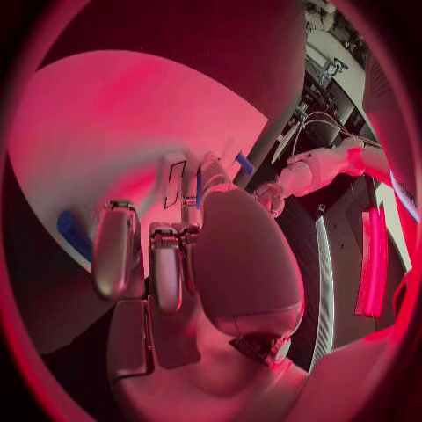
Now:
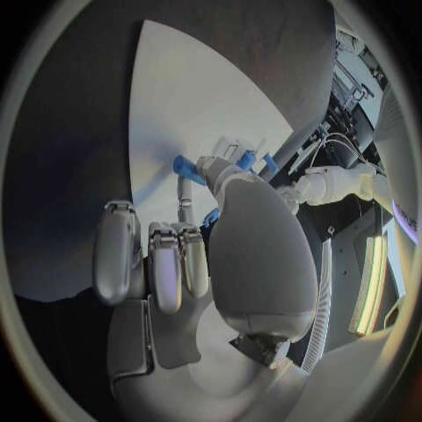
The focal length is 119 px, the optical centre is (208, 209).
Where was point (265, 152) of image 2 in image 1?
[236, 152]
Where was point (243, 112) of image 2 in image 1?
[180, 118]
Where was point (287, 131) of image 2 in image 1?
[261, 121]
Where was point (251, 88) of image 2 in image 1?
[181, 78]
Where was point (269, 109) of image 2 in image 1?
[226, 100]
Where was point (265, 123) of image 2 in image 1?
[224, 120]
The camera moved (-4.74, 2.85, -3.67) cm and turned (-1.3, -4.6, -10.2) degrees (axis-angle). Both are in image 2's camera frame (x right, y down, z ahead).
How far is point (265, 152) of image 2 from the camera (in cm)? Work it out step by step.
Same point in image 1: (236, 152)
Lens distortion: too large to triangulate
Depth by eye ≈ 26.4 cm
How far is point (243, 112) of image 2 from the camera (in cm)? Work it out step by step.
Same point in image 1: (180, 118)
Lens distortion: too large to triangulate
Depth by eye ≈ 12.4 cm
